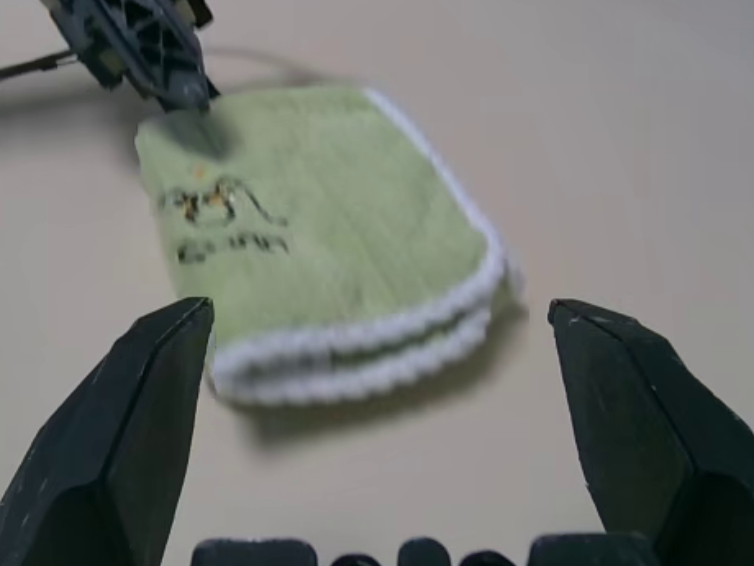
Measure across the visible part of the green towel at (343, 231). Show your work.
Real size ~ 12.3 cm
Edges: (175, 285), (463, 193)
Size in the image = sqrt((463 - 175)**2 + (285 - 193)**2) = 302 px
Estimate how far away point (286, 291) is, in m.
0.23
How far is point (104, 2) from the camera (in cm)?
28.2
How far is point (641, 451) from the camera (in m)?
0.09
